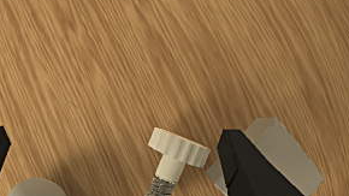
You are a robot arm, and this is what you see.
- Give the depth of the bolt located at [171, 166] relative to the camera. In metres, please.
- Approx. 0.159 m
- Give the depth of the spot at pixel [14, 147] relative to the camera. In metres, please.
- Approx. 0.184 m
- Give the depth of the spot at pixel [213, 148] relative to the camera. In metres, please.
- Approx. 0.187 m
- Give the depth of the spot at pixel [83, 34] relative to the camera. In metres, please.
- Approx. 0.192 m
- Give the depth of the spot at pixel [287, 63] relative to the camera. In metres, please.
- Approx. 0.193 m
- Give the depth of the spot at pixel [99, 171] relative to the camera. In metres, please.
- Approx. 0.184 m
